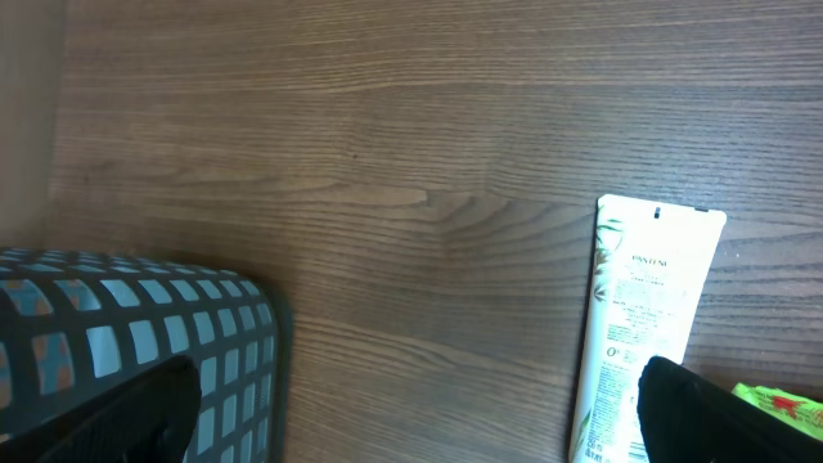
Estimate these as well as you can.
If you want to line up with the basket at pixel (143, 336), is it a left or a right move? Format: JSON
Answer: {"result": "left"}
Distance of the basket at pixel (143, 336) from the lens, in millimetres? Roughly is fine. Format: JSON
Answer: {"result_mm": 220}
